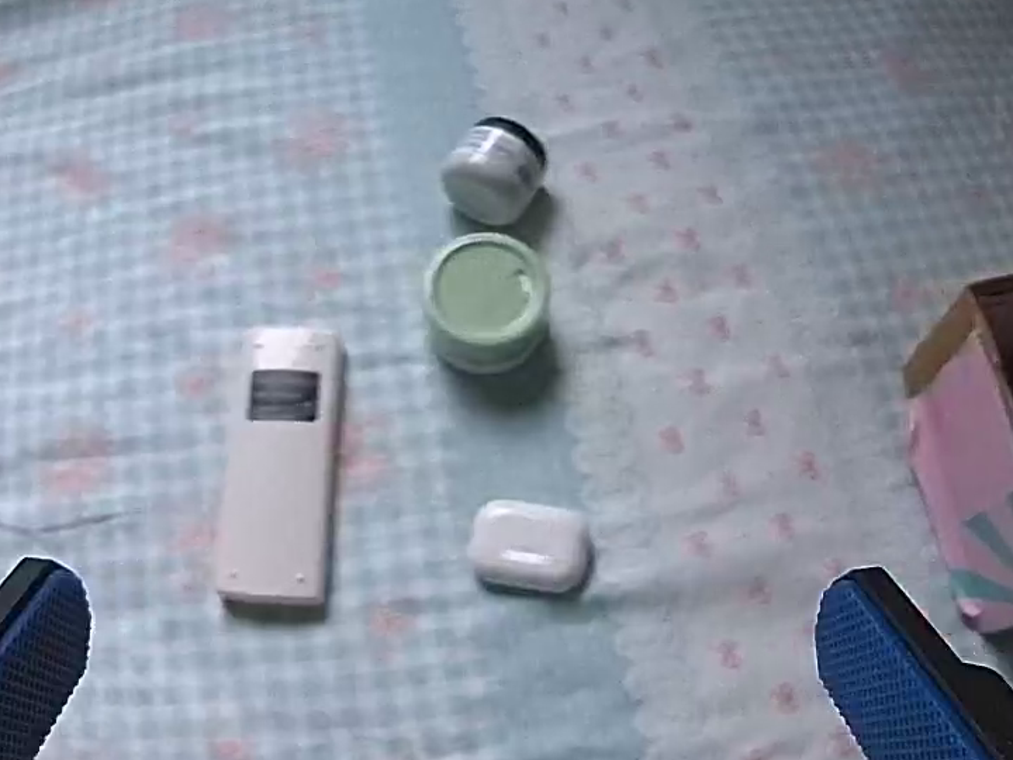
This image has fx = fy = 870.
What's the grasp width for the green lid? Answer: 0.065 m
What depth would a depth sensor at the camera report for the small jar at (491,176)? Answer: 0.497 m
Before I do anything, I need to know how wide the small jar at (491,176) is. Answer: 0.054 m
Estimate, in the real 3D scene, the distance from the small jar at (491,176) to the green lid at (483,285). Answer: 0.069 m
